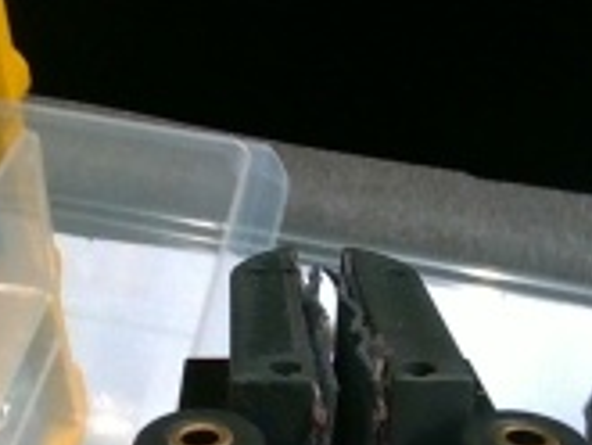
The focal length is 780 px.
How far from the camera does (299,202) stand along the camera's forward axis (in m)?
1.370

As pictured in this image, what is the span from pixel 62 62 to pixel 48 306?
112.7 centimetres

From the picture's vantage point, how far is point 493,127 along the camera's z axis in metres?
1.324

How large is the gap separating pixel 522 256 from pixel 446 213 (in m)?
0.148

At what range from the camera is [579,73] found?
1239 mm

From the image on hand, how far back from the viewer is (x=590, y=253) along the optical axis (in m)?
1.369

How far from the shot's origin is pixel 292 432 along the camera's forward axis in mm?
77

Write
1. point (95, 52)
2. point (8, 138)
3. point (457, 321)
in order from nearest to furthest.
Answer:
point (8, 138) < point (457, 321) < point (95, 52)

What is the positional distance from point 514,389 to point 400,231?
93.5 centimetres

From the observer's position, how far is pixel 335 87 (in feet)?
4.278

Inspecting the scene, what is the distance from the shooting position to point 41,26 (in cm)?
127.8

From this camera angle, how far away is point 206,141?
0.758 ft

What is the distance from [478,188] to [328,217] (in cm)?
29.6

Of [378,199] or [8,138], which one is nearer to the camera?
[8,138]

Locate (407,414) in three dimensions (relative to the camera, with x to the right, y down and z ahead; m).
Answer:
(0.011, 0.019, 0.077)

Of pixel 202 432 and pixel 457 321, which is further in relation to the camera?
pixel 457 321

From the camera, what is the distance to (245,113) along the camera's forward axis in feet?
4.460

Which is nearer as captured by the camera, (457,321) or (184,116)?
(457,321)

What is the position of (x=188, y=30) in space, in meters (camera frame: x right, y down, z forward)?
(-0.173, -0.302, 1.259)

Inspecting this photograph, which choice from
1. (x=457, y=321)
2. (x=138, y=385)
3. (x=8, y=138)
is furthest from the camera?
(x=457, y=321)

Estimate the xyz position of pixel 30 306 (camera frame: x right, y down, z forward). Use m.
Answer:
(-0.090, 0.029, 0.258)

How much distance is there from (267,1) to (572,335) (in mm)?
875

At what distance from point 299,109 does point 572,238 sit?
52.4cm
